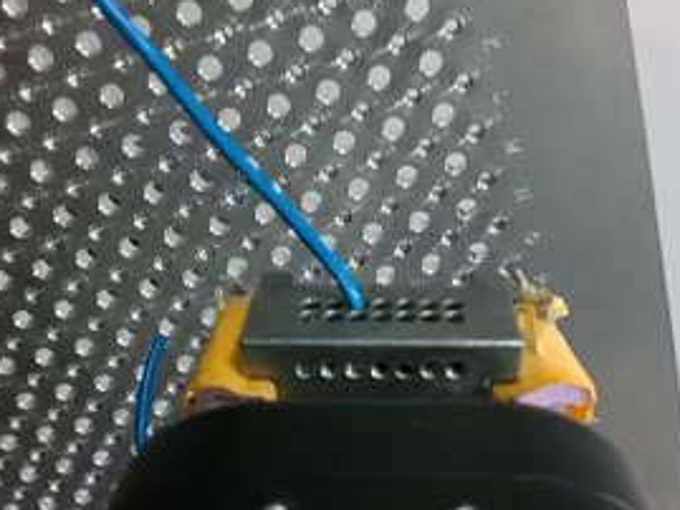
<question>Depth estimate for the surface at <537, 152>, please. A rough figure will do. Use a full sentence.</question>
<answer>From the viewpoint of this photo, the surface at <537, 152> is 33 centimetres away.</answer>
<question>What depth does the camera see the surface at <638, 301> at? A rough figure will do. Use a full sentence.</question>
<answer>The camera sees the surface at <638, 301> at a depth of 35 centimetres.</answer>
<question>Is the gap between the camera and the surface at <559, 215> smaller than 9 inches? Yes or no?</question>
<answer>no</answer>
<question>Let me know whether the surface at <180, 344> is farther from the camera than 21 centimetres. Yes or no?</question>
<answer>yes</answer>
